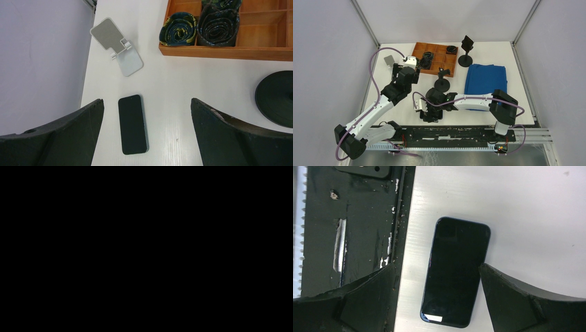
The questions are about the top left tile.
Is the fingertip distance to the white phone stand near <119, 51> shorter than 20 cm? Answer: nope
